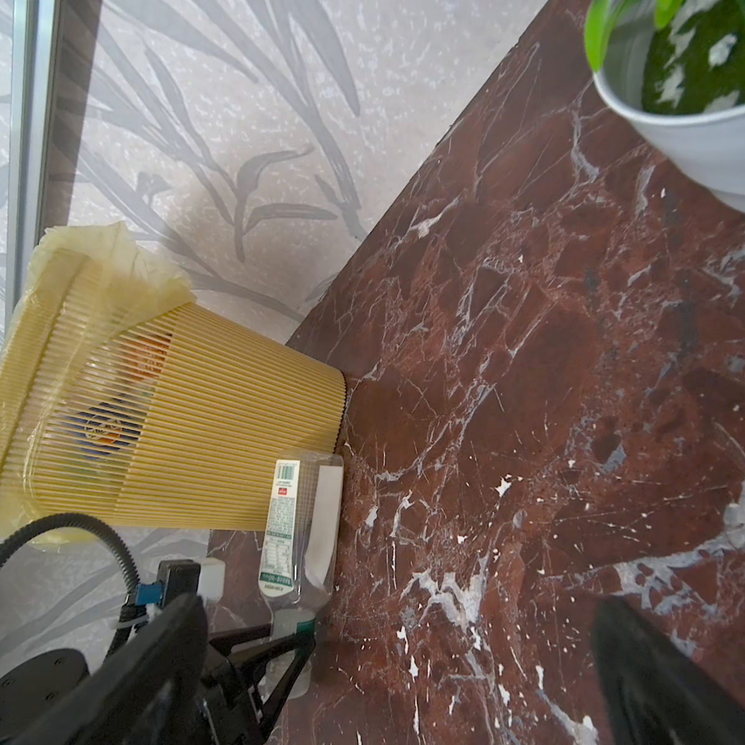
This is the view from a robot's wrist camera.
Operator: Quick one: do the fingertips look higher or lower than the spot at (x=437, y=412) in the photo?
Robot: Lower.
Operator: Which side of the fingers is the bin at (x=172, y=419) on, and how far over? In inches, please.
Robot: Left 7.8 inches.
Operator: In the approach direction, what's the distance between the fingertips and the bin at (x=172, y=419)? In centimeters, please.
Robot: Roughly 26.7 centimeters.
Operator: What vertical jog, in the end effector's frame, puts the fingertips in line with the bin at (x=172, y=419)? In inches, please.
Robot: Down 4.7 inches.
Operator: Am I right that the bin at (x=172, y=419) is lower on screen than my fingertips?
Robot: No.
